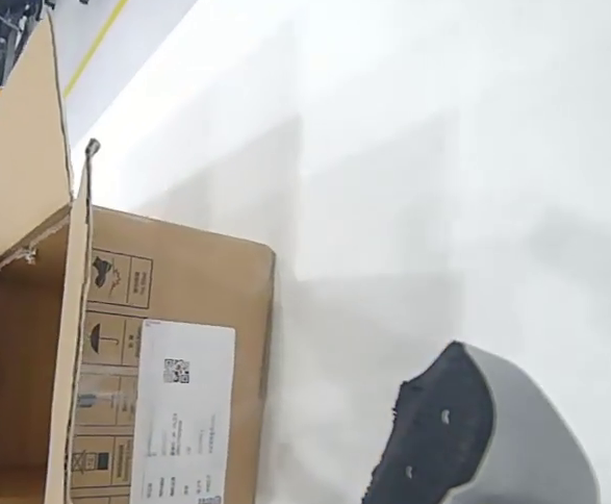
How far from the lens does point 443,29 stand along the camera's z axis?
321 mm

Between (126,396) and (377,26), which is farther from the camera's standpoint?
(377,26)

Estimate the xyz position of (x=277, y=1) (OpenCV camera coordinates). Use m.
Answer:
(-0.026, -0.200, 0.445)

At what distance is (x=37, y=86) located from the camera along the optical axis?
12.84 inches

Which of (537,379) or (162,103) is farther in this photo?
(162,103)

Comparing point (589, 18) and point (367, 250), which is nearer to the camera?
point (589, 18)

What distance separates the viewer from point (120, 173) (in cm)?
65.2

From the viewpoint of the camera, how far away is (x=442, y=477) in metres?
0.082

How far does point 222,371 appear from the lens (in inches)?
12.90

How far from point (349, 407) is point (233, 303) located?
100mm

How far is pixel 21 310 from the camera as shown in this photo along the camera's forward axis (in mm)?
494

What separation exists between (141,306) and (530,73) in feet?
0.755

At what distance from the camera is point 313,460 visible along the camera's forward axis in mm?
323

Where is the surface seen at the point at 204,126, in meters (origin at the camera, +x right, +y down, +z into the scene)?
(-0.101, -0.120, 0.501)

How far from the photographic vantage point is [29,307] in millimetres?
501

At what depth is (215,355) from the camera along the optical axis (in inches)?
12.82

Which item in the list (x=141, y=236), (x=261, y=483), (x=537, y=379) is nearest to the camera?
(x=537, y=379)

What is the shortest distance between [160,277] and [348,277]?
0.389ft

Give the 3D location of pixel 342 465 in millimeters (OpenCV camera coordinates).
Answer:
(23, 131, 306)

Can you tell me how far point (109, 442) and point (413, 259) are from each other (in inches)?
8.00

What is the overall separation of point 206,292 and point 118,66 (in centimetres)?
275.6

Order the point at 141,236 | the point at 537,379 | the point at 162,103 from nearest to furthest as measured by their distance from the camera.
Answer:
the point at 537,379, the point at 141,236, the point at 162,103

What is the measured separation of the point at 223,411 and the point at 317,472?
0.238 ft
